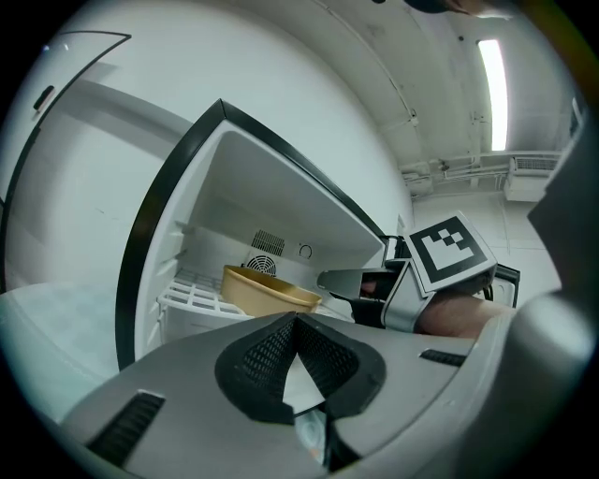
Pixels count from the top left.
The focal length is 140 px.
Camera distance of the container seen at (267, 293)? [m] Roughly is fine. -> 0.17
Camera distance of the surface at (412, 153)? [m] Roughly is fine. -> 1.58
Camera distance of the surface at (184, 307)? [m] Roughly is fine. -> 0.12
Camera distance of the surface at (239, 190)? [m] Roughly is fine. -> 0.23
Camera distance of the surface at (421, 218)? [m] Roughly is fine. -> 2.21
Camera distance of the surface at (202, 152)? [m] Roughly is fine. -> 0.10
